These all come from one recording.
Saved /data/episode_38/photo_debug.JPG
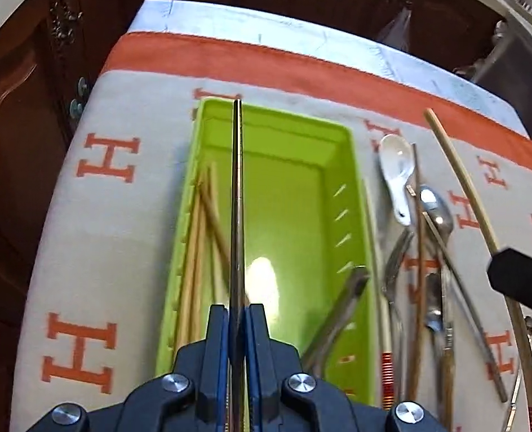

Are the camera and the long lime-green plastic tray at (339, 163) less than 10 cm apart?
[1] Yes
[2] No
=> 2
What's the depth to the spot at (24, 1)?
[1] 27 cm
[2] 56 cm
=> 1
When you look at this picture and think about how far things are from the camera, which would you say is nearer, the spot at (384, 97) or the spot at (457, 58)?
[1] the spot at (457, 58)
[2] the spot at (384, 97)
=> 2
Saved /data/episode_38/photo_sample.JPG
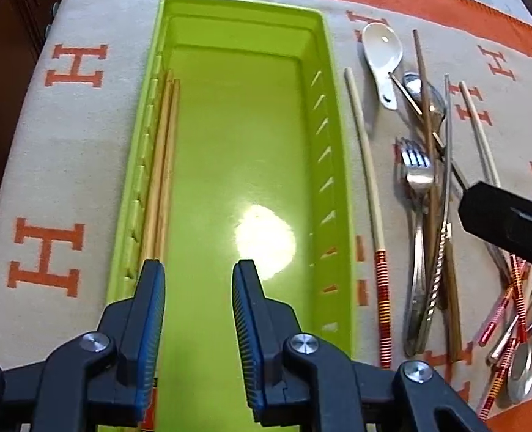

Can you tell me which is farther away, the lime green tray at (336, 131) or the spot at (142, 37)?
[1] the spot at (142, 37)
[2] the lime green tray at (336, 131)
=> 1
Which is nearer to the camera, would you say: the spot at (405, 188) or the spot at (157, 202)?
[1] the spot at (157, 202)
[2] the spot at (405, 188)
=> 1
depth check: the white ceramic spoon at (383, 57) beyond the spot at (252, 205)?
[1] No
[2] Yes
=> 2
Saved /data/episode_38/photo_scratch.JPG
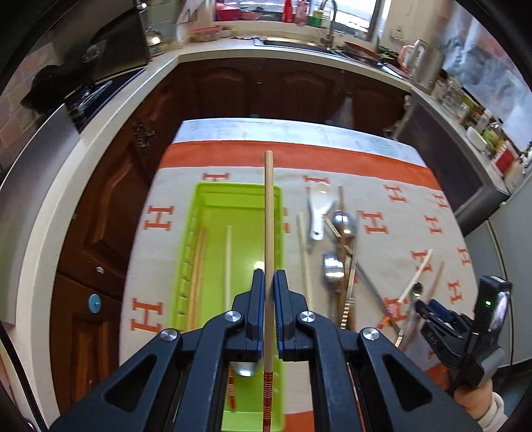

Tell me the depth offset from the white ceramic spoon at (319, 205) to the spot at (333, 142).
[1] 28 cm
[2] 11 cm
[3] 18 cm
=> 2
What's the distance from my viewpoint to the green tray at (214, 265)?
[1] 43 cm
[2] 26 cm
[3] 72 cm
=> 2
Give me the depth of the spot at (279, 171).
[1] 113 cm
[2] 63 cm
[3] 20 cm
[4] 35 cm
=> 4
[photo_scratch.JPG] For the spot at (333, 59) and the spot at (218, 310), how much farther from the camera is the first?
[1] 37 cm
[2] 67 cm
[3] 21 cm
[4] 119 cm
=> 1
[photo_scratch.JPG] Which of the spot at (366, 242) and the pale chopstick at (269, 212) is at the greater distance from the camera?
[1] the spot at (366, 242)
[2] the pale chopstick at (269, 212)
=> 1
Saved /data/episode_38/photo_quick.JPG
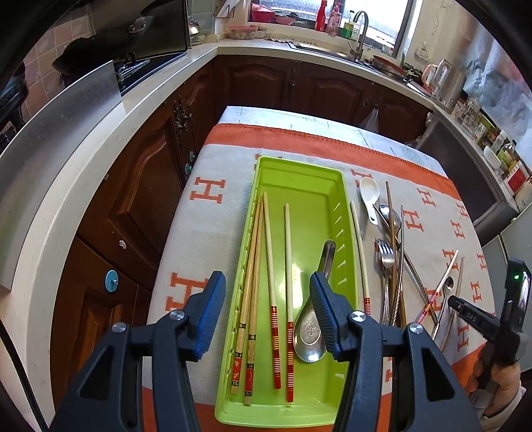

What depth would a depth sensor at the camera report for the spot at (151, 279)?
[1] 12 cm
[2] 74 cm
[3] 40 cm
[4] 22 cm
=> 3
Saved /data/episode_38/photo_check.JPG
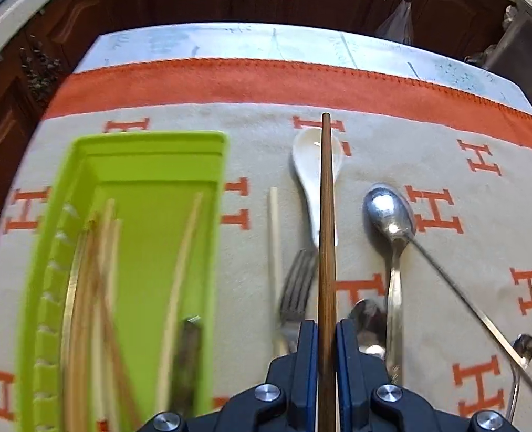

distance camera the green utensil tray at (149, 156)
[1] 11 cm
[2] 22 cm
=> 2
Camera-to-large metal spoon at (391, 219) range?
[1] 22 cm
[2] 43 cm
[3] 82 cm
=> 1
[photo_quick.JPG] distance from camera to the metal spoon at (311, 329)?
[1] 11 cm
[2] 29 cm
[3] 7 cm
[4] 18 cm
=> 4
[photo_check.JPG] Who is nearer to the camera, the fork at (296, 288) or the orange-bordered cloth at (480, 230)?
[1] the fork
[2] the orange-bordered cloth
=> 1
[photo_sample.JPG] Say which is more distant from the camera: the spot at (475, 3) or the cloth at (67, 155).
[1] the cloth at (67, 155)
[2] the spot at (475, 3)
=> 2
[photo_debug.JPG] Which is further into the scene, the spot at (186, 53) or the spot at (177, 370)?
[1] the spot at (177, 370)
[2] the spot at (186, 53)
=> 2
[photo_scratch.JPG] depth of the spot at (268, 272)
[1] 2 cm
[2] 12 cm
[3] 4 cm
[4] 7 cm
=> 2
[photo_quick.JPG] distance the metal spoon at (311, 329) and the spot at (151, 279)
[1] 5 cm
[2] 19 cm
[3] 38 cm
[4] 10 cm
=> 3
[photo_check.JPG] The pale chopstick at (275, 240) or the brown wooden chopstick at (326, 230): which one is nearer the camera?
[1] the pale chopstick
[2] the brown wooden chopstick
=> 2
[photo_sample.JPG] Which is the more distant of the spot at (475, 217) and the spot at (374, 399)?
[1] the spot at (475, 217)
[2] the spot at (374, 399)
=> 1
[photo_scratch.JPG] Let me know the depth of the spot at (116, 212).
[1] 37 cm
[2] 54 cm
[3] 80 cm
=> 1
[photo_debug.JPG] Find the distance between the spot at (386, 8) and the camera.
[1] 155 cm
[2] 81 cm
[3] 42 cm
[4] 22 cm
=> 2
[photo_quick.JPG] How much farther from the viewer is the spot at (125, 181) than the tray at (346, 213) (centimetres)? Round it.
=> 6 cm
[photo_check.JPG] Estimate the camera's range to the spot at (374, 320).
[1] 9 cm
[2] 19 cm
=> 2
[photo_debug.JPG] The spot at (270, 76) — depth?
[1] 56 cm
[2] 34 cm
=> 2
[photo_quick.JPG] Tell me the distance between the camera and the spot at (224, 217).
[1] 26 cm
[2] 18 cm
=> 1
